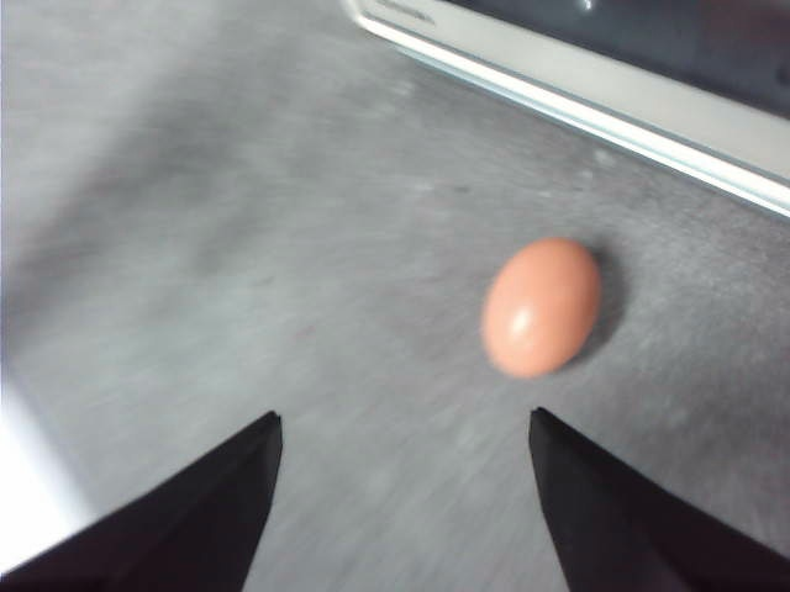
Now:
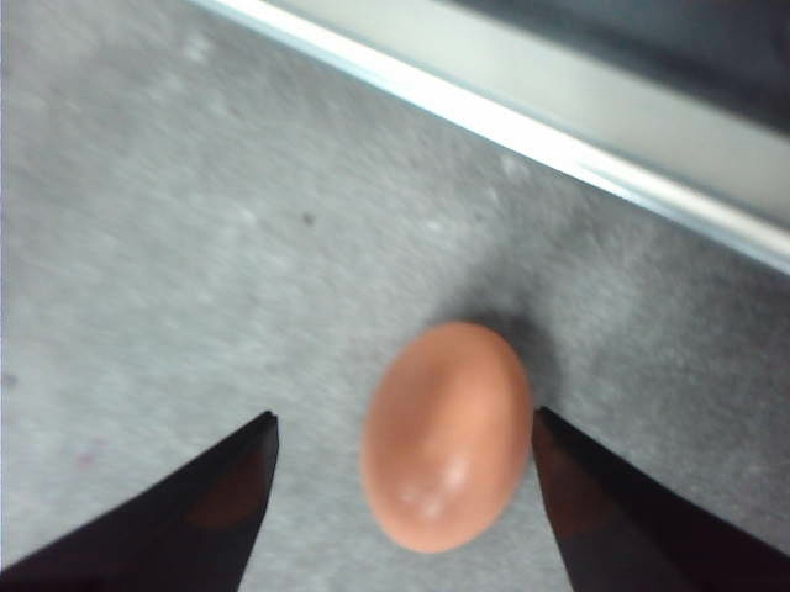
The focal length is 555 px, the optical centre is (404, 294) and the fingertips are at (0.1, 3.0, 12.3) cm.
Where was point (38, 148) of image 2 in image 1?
[301, 146]
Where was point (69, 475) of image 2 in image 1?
[295, 339]
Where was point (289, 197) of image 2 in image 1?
[453, 177]
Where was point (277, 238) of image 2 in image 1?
[442, 201]
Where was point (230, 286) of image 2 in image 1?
[408, 230]
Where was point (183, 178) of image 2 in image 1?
[387, 164]
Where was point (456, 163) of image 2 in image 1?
[565, 155]
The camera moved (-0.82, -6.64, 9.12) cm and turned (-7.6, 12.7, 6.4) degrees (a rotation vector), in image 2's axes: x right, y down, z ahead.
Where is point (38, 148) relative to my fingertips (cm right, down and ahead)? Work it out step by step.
Match in image 1: (301, 146)
Lens distortion: small
With the camera's turn undone = (301, 146) rotated by (7.6, -12.7, -6.4) degrees = (135, 71)
Shift in x = 135 - 38 = 97 px
Pixels from centre = 135 - 404 = -269 px
Depth = (focal length × move right - pixels from centre × move ahead) / shift = (555 × (-0.82) - (-269) × 9.12) / 97 = (-455.1 - (-2453.28)) / 97 = 1998.18 / 97 = 20.6 cm
Right of the camera = (x - centre x) × depth / focal length = (38 - 404) × 20.6 / 555 = -13.6 cm
Down from the camera = (y - centre y) × depth / focal length = (148 - 294) × 20.6 / 555 = -5.4 cm
Offset = (right, down, depth) - fingertips = (-13.6, -5.4, 20.6) - (0.1, 3.0, 12.3) = (-13.7, -8.4, 8.3) cm
If I closed now, would that point be between the fingertips? no
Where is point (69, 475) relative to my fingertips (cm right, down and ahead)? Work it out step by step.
Match in image 1: (295, 339)
Lens distortion: small
With the camera's turn undone = (295, 339) rotated by (7.6, -12.7, -6.4) degrees = (162, 286)
Shift in y = 286 - 475 = -189 px
Pixels from centre = 286 - 294 = -8 px
Depth = (focal length × move down - pixels from centre × move ahead) / shift = (555 × (-6.64) - (-8) × 9.12) / (-189) = (-3685.2 - (-72.96)) / (-189) = -3612.24 / (-189) = 19.1 cm
Right of the camera = (x - centre x) × depth / focal length = (69 - 404) × 19.1 / 555 = -11.5 cm
Down from the camera = (y - centre y) × depth / focal length = (475 - 294) × 19.1 / 555 = 6.2 cm
Offset = (right, down, depth) - fingertips = (-11.5, 6.2, 19.1) - (0.1, 3.0, 12.3) = (-11.6, 3.2, 6.8) cm
If I closed now, would that point be between the fingertips? no
